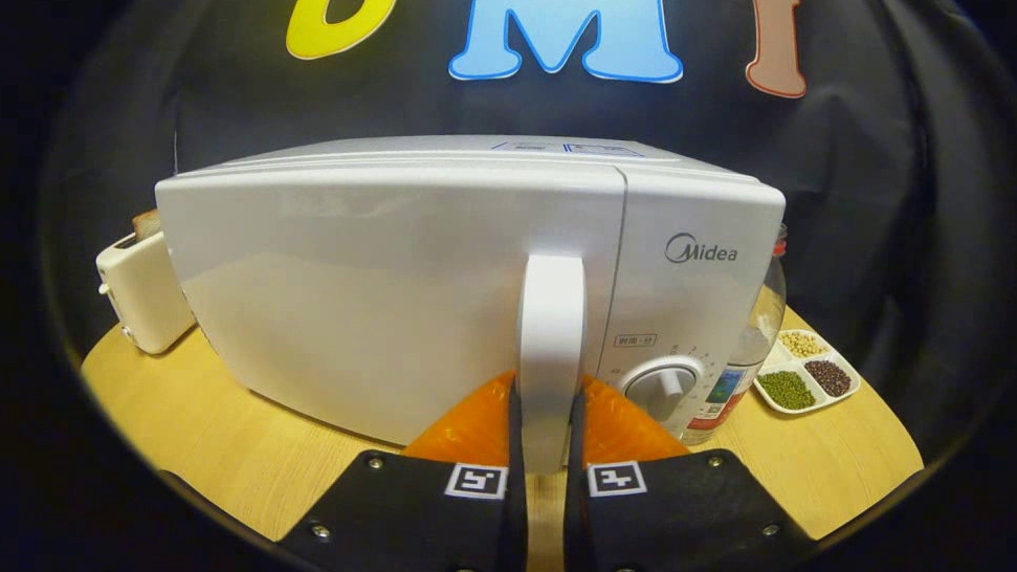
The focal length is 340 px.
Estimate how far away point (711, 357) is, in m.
0.137
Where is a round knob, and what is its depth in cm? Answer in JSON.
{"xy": [664, 386], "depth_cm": 13.2}
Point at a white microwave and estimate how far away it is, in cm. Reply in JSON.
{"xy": [412, 270], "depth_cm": 11.6}
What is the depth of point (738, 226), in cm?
11.0
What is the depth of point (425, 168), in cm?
10.6
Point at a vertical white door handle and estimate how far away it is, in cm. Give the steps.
Pixel: (552, 333)
Opposite edges: (520, 363), (580, 365)
Size in pixels = sqrt((580 - 520)^2 + (365 - 363)^2) = 60 px
Physical size: about 1.9 cm
Depth = focal length * physical size / size in pixels = 340 * 1.9 / 60 = 10.8 cm
